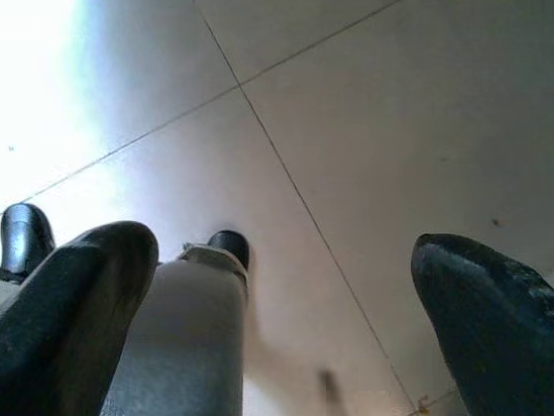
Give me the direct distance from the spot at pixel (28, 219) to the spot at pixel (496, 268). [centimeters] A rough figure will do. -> I'd say 66 centimeters.
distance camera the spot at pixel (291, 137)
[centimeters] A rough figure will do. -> Close to 61 centimeters.
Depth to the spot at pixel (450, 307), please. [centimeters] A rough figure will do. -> Roughly 8 centimeters.
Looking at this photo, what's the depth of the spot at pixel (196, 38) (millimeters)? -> 604 millimeters from the camera.
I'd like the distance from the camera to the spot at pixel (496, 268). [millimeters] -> 73 millimeters or so.
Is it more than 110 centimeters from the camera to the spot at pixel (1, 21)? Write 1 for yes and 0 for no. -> 0
